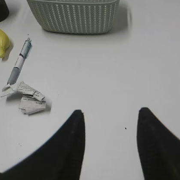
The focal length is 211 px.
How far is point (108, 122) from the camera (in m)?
0.36
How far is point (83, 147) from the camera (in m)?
0.11
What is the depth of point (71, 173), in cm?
8.3
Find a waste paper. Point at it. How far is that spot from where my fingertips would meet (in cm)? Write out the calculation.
Where the fingertips would meet: at (111, 124), depth ≈ 12.1 cm
Waste paper: at (27, 99), depth ≈ 37.1 cm
Forward = object depth − fingertip depth = 37.1 − 12.1 = 25.0 cm
Right of the fingertips ≈ -15.0 cm
Down from the fingertips ≈ 1.0 cm
Total distance = √(forward² + right² + down²) = √(25.0² + (-15.0)² + 1.0²) = 29.2 cm
